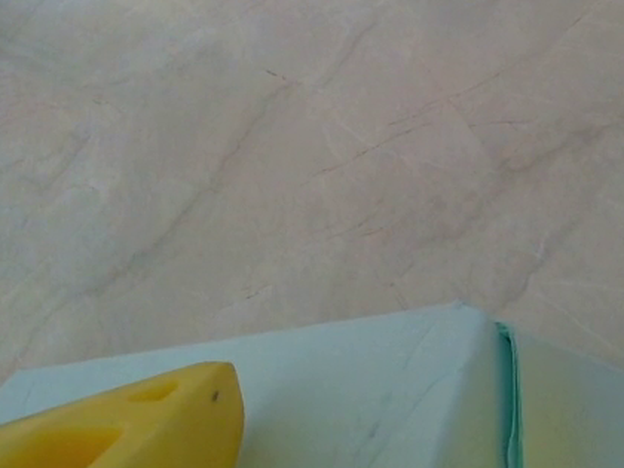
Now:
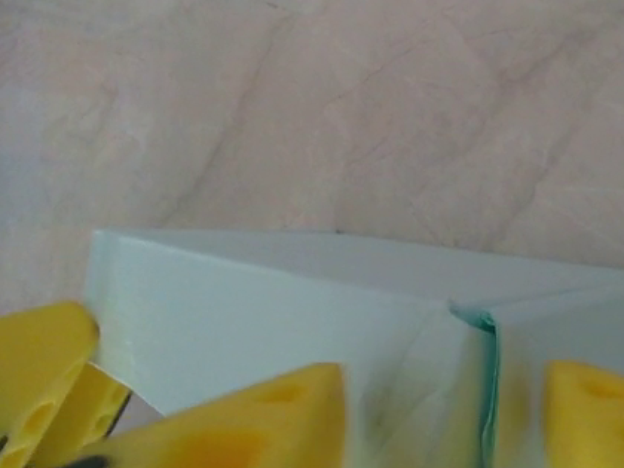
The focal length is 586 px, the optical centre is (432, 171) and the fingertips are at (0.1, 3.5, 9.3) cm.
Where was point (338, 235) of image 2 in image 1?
[307, 310]
